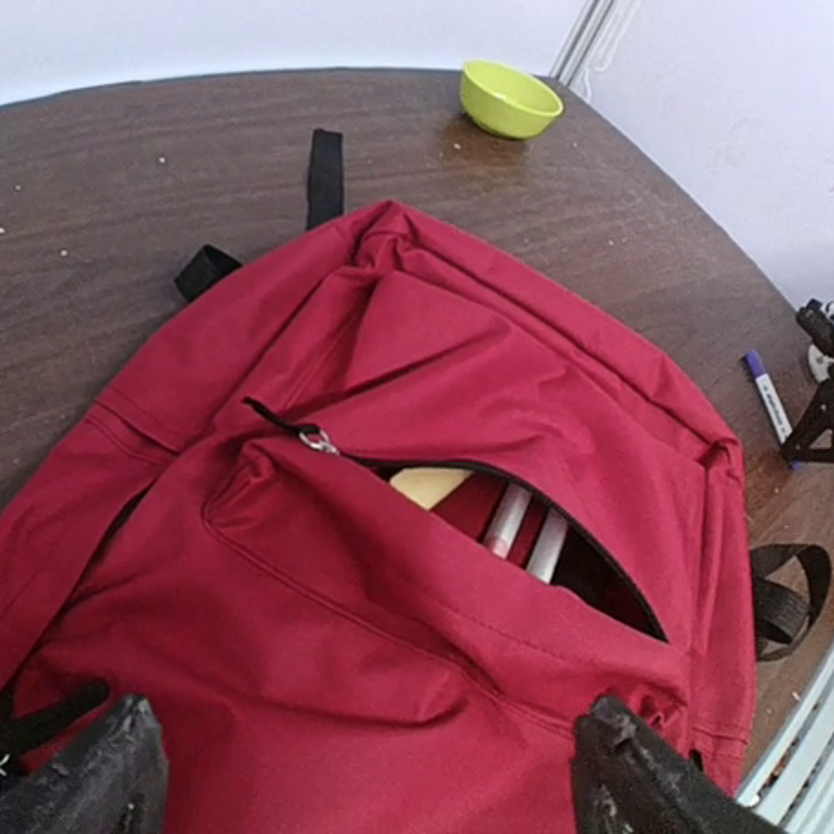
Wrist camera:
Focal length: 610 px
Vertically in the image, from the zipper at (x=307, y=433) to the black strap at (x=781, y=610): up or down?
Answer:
down
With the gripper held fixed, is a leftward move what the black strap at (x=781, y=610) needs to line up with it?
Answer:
yes
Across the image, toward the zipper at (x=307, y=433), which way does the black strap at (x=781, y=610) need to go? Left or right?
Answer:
left
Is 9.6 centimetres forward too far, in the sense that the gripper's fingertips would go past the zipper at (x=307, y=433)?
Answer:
no
